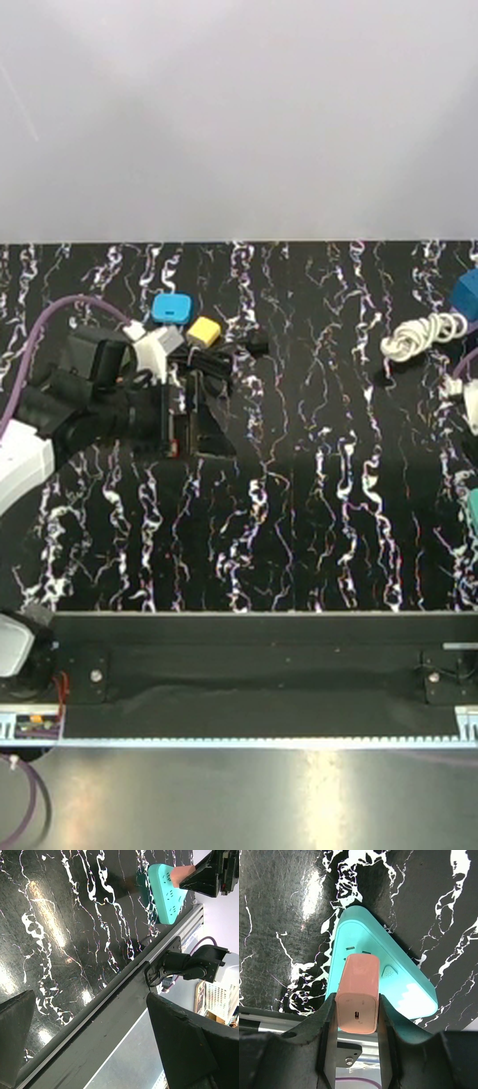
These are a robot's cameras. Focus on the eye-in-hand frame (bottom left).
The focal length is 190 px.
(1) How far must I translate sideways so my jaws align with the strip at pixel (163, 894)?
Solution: 16cm right
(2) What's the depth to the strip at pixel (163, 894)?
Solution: 45cm
